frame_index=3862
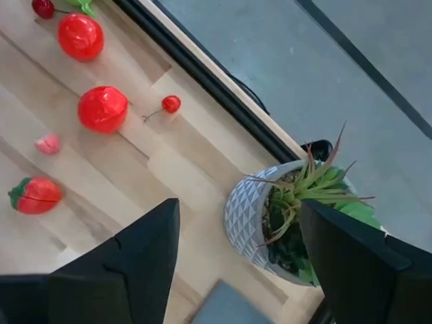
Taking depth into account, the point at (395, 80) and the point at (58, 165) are 6.0 feet apart.
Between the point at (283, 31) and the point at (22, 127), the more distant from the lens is the point at (283, 31).
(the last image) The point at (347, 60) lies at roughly 5.1 feet from the camera.
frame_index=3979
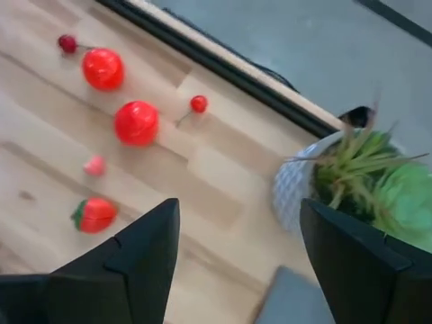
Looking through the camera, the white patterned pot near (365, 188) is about 0.8 feet away.
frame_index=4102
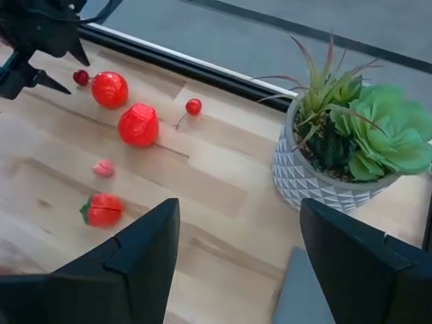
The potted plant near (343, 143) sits 0.9 feet from the camera.
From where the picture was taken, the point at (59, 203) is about 1.3 feet away.
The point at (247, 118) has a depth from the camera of 1.5 feet.
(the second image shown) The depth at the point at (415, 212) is 0.9 feet.
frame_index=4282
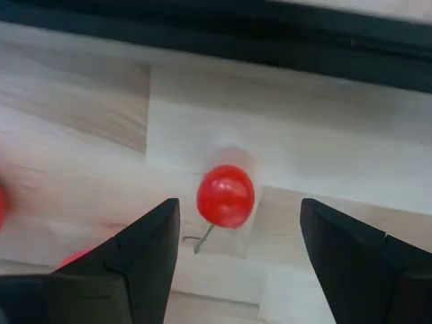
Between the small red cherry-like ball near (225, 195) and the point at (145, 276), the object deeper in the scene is the small red cherry-like ball near (225, 195).
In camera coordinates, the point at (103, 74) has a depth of 0.4 feet.
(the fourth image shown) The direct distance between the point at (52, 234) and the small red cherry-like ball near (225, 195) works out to 0.4 feet.
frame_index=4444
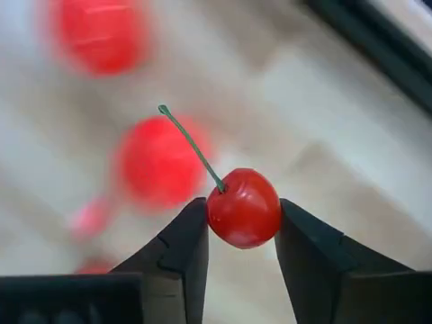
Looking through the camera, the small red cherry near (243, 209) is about 0.3 feet away.
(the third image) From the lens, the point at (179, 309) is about 1.1 feet away.
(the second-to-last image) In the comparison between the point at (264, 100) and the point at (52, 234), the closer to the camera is the point at (264, 100).
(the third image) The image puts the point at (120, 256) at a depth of 0.2 feet.
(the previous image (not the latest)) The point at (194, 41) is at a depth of 0.3 feet.
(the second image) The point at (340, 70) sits 4.5 feet from the camera.
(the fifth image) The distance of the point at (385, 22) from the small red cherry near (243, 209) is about 0.5 feet.
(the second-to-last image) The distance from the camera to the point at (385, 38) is 0.3 feet.
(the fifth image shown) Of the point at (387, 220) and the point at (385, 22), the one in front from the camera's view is the point at (385, 22).
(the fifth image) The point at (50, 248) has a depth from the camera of 0.8 feet.
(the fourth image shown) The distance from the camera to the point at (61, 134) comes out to 0.4 feet.
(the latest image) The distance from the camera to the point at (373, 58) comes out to 0.5 feet.
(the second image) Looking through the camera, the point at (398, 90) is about 4.6 feet away.
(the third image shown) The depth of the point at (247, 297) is 1.1 feet.
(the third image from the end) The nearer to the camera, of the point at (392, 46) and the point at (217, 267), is the point at (217, 267).
